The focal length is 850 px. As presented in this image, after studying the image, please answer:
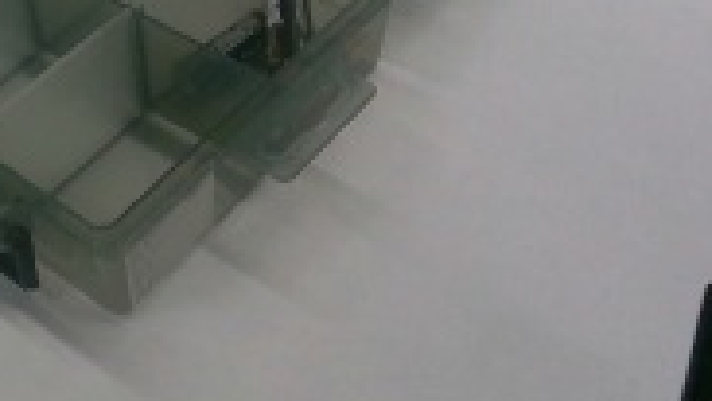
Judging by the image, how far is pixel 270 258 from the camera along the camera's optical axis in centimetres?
23.7

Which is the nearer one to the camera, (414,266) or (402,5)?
(414,266)

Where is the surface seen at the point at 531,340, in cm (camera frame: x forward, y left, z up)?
(23.1, -4.4, -3.7)

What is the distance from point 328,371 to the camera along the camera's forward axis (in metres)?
0.218

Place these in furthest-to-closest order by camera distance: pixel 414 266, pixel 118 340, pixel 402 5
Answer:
pixel 402 5 → pixel 414 266 → pixel 118 340

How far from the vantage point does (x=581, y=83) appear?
0.293 m

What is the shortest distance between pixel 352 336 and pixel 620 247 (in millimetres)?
81

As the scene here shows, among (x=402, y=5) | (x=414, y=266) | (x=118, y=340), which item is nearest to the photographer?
(x=118, y=340)

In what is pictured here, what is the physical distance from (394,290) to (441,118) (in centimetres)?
6.7

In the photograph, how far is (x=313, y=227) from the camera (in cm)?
24.5

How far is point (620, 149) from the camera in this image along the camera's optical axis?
0.276m

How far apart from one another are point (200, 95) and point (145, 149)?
0.028 metres

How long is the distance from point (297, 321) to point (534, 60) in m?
0.127

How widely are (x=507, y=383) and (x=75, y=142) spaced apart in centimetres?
13.6

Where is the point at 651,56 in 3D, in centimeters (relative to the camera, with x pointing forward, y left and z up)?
(30.4, -9.2, 4.6)

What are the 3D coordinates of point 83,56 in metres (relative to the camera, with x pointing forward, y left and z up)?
(0.224, 0.074, 0.039)

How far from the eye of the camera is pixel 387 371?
0.721 feet

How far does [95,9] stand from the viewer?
0.245 meters

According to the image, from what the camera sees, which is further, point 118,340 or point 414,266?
point 414,266

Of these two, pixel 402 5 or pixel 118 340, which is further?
pixel 402 5

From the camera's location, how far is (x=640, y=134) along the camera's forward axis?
0.922ft

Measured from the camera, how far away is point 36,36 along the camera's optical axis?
10.69 inches

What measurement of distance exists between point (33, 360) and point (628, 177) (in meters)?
0.179
